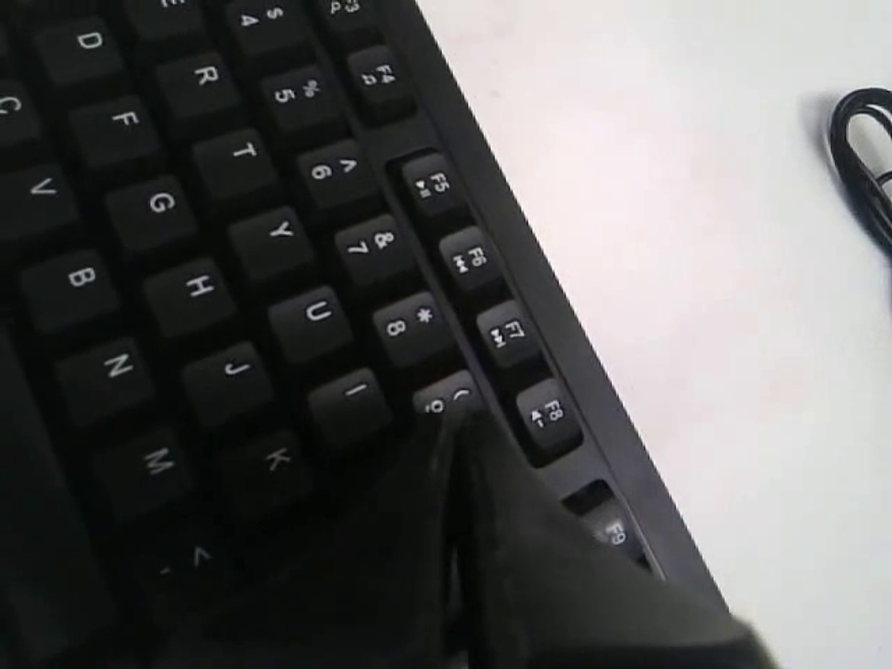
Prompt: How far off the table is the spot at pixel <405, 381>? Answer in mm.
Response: Its height is 23 millimetres.

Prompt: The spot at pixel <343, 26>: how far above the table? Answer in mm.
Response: Its height is 22 millimetres.

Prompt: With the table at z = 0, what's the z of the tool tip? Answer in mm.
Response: The drop is 42 millimetres.

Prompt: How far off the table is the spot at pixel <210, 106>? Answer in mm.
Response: It's 21 millimetres up.

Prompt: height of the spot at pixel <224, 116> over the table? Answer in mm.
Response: Its height is 20 millimetres.

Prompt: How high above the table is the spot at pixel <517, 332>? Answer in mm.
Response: Its height is 24 millimetres.

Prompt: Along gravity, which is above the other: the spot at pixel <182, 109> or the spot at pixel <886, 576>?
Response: The spot at pixel <182, 109> is higher.

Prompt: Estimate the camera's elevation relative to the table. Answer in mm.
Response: It's 161 millimetres up.

